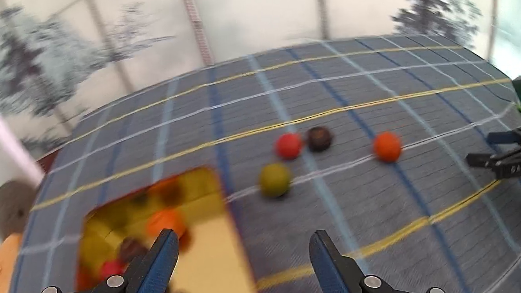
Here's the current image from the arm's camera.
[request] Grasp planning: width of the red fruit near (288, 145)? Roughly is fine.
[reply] Roughly 3 centimeters
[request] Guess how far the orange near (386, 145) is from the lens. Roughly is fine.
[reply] Roughly 25 centimeters
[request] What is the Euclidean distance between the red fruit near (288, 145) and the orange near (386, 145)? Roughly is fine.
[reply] Roughly 12 centimeters
